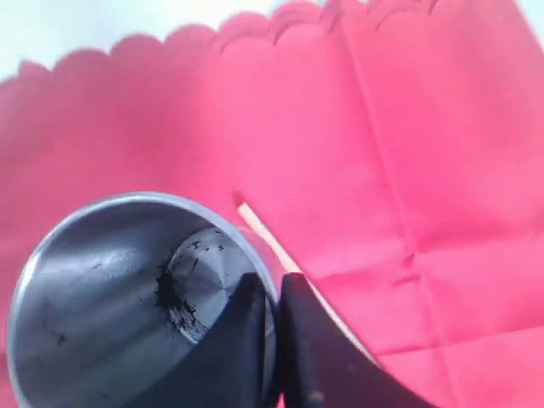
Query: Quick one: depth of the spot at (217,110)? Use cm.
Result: Its depth is about 27.0 cm.
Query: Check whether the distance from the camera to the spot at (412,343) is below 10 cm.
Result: no
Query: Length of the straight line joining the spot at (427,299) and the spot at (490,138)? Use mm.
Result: 109 mm
